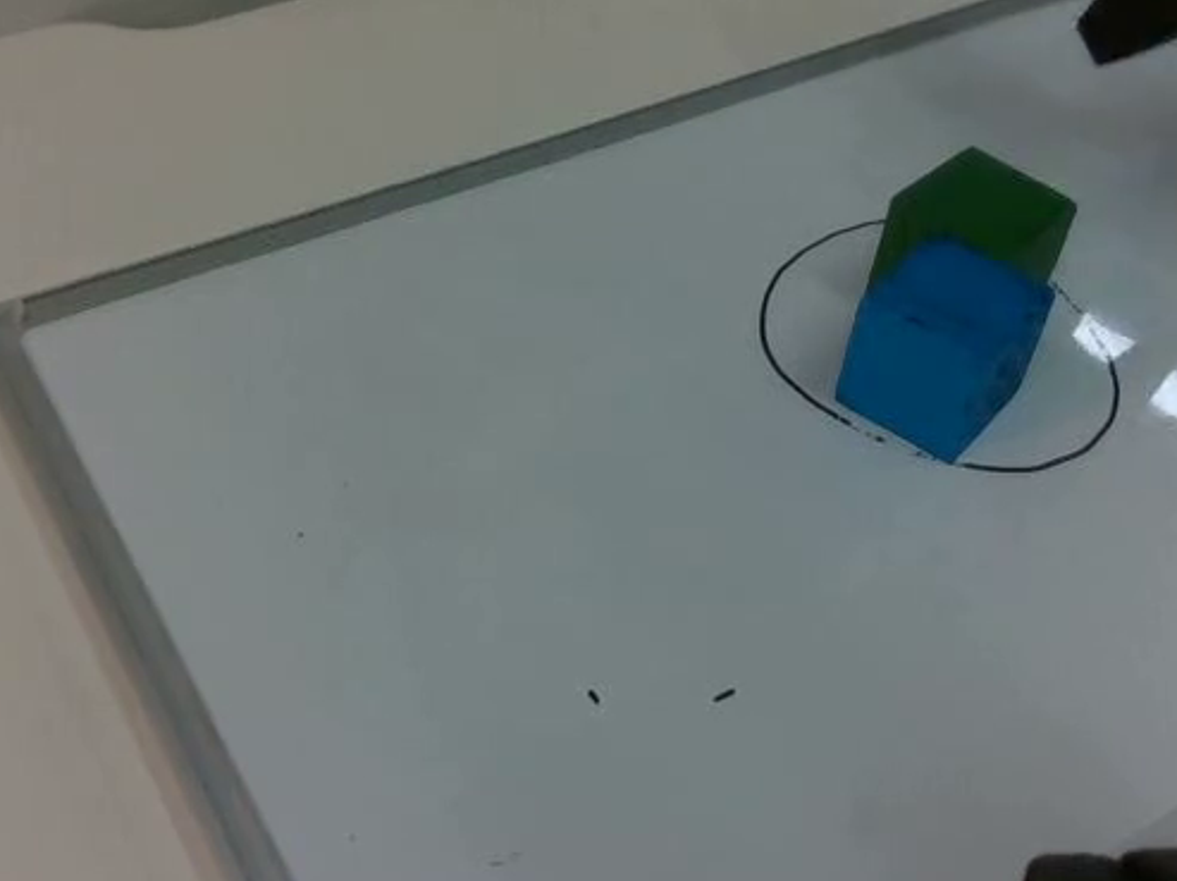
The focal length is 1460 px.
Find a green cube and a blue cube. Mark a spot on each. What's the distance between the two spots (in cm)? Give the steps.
Green cube: pixel (977, 204), depth: about 53.4 cm
Blue cube: pixel (951, 323), depth: about 49.3 cm
Offset in the image plane: about 5.4 cm
Depth offset = 53.4 - 49.3 = 4.1 cm
Straight-line distance = sqrt(offset in the image plane^2 + depth offset^2) = sqrt(5.4^2 + 4.1^2) = 6.8 cm
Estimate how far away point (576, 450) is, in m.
0.521
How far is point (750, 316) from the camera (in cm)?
57.1
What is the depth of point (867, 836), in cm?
42.4
